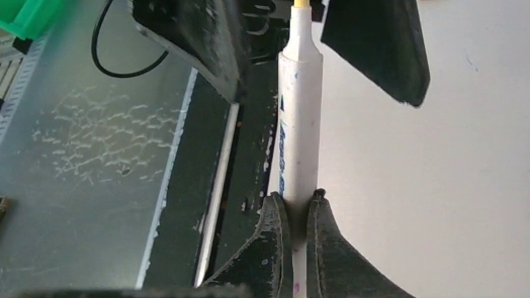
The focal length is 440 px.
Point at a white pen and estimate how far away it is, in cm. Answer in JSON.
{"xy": [300, 59], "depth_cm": 11.3}
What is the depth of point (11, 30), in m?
0.708
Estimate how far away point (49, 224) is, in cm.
52.2
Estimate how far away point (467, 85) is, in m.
0.392
